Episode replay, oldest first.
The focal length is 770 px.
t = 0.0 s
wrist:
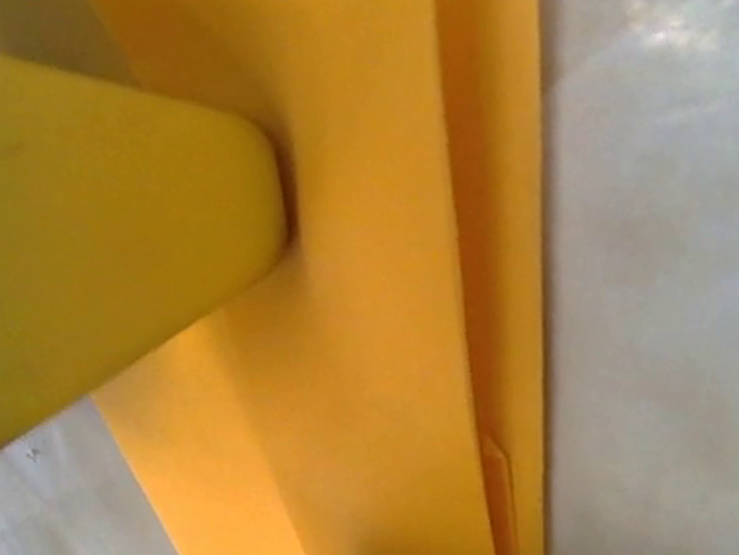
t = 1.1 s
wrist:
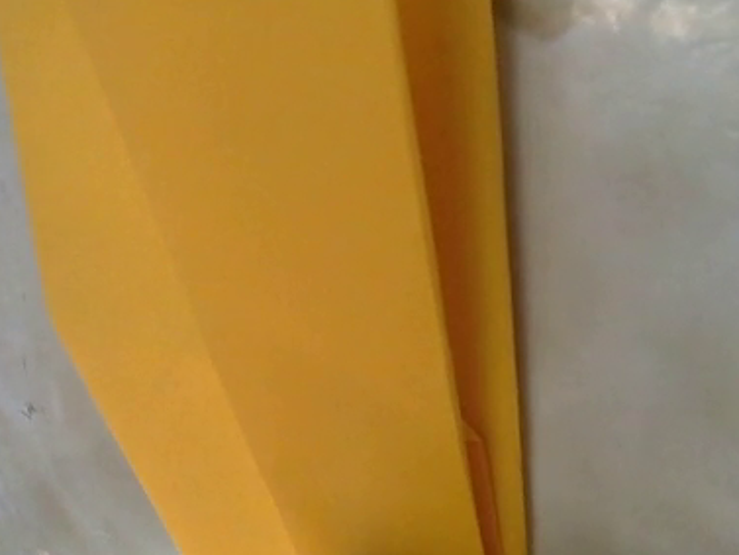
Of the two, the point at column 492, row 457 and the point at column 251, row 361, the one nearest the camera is the point at column 492, row 457.
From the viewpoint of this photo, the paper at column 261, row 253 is 8.5 centimetres away.
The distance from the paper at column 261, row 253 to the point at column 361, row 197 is 1.7 centimetres.
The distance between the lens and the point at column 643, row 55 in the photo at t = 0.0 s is 5.5 centimetres.
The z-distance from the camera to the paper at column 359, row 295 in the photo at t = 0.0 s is 7.6 centimetres.
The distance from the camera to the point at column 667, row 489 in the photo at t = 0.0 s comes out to 6.0 centimetres.
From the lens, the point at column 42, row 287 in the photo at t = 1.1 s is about 13.4 centimetres away.
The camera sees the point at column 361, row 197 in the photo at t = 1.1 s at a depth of 7.3 centimetres.
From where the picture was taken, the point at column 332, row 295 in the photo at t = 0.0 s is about 7.8 centimetres away.
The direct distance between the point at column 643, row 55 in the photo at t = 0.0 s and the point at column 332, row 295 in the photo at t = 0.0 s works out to 3.7 centimetres.
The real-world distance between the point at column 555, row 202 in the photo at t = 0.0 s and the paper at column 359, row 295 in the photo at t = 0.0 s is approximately 2.2 centimetres.
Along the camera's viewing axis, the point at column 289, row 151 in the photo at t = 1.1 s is 7.9 centimetres out.
